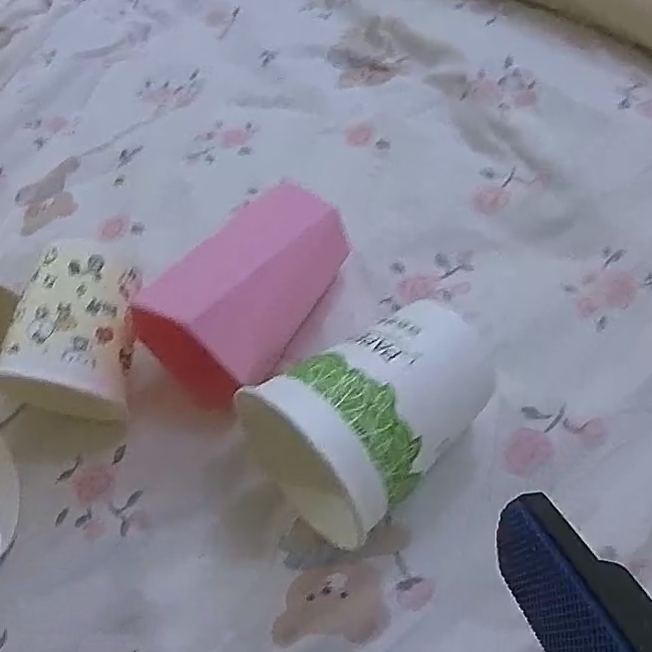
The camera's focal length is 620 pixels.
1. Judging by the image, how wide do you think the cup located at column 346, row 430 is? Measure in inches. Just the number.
2.2
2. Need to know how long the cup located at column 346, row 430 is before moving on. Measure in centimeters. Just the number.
9.8
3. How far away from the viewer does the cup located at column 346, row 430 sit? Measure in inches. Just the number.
7.5
